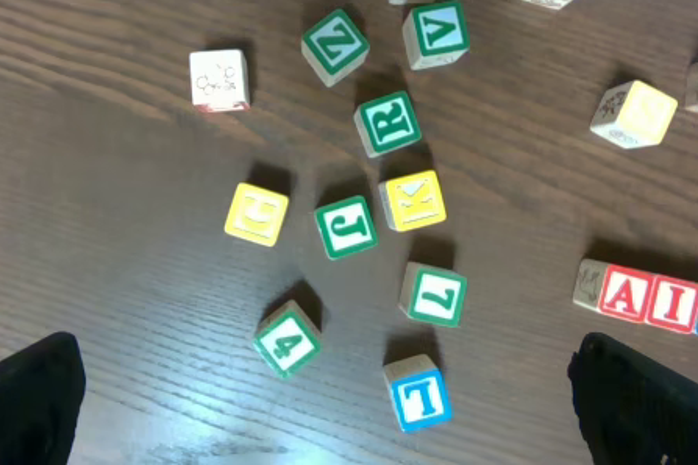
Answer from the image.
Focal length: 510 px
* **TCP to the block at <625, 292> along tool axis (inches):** 6.6
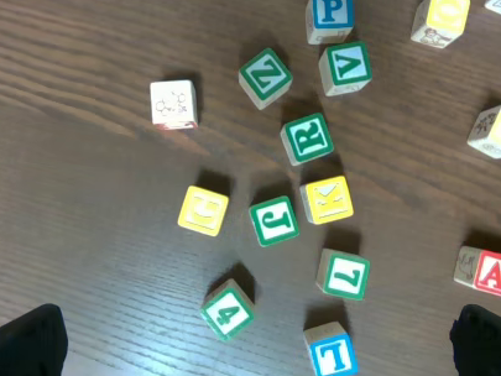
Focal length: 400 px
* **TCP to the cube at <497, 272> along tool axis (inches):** 6.6
